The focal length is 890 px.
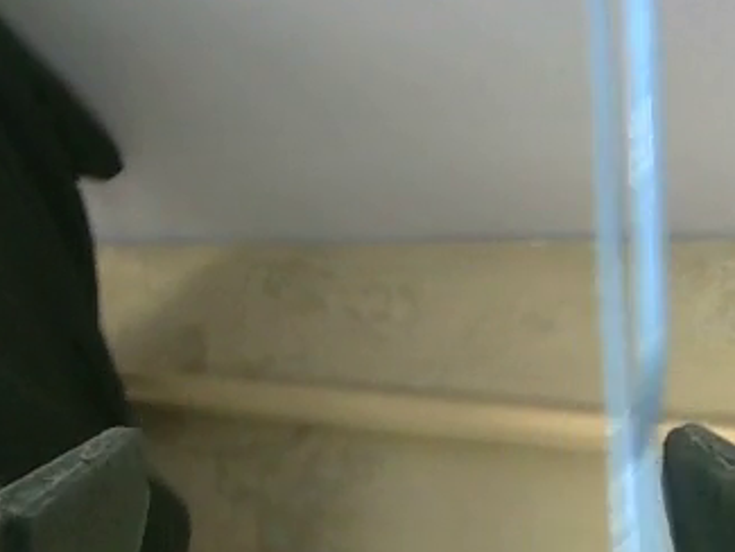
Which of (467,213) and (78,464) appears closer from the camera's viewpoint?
(78,464)

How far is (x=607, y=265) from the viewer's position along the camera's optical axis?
621 millimetres

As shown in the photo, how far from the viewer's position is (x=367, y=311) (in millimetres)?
679

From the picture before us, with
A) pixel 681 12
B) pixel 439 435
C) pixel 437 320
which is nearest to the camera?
pixel 681 12

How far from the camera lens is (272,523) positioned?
608 mm

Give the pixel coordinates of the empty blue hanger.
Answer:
(623, 247)

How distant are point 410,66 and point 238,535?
1.094ft

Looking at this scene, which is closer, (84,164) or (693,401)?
(693,401)

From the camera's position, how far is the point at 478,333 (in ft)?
2.105

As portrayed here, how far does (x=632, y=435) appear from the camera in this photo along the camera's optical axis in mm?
551

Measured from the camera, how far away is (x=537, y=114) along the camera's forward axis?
56.5 centimetres

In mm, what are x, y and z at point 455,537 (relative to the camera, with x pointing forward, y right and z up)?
(567, 58, -171)

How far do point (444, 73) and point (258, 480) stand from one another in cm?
30.6

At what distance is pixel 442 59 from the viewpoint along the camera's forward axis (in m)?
0.541

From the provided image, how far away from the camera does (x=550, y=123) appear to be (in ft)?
1.864

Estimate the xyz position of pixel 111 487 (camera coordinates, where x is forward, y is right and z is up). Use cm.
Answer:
(13.1, -3.8, -3.1)

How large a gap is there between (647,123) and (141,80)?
1.076 feet

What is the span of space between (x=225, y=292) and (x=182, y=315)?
3.9cm
